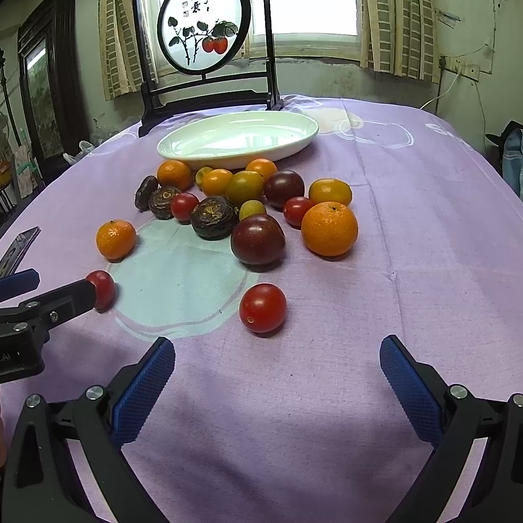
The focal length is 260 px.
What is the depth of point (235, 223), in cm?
22.8
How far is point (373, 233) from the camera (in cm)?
21.9
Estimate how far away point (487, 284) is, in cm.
16.5
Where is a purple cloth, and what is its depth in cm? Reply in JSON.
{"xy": [287, 426], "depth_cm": 11.8}
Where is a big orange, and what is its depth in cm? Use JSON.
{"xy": [329, 228], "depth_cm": 18.4}
